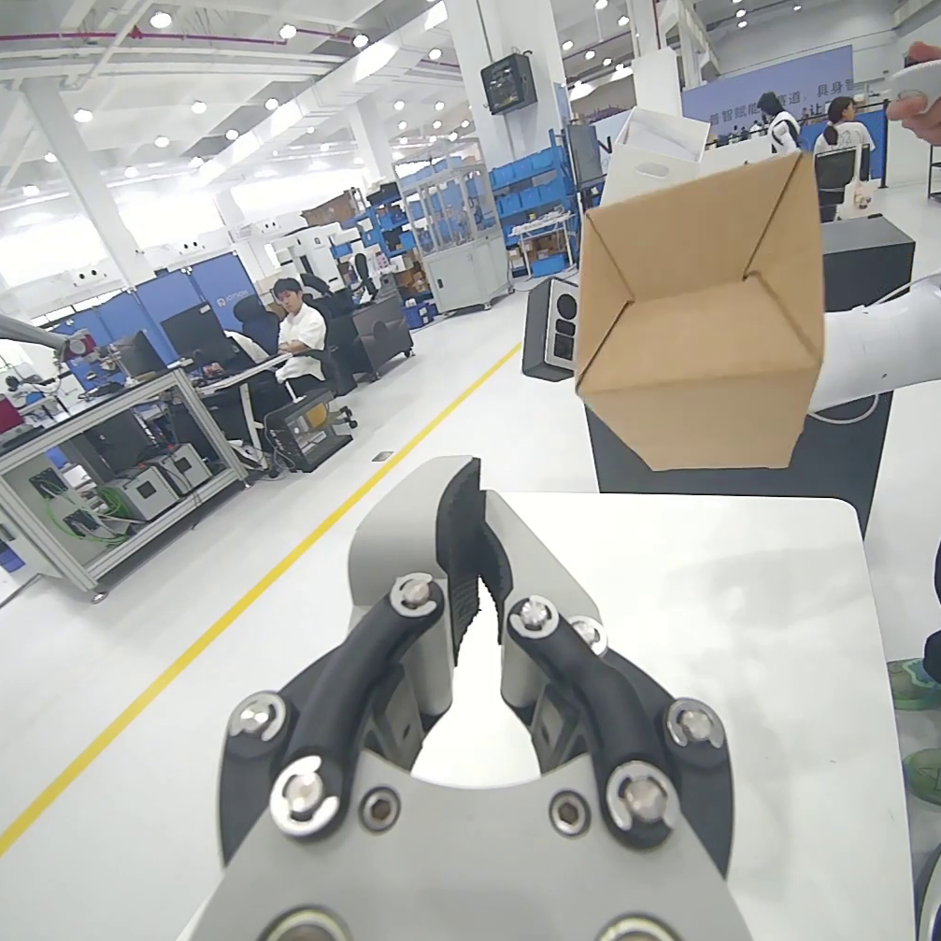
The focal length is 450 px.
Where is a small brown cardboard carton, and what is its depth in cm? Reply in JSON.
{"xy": [702, 292], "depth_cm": 16.6}
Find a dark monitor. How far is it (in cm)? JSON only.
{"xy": [137, 358], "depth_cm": 295.1}
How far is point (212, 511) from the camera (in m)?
3.07
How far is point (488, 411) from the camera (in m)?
3.08
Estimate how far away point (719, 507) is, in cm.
68.7
